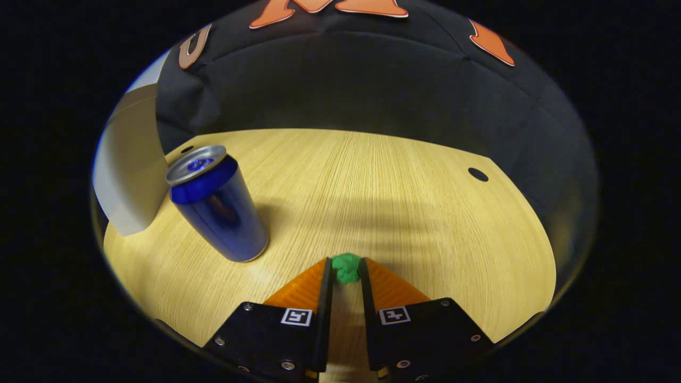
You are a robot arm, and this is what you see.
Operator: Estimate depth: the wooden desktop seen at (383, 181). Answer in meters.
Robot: Estimated at 0.246m.
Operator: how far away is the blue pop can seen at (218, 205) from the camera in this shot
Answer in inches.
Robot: Maybe 3.6in.
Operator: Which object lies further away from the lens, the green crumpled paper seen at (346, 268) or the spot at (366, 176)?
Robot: The spot at (366, 176) sits farther back.
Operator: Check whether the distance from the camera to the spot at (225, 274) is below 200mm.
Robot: yes
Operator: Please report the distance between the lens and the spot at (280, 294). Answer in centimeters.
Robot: Approximately 8.4cm.
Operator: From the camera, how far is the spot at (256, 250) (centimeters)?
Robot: Around 13.7cm.
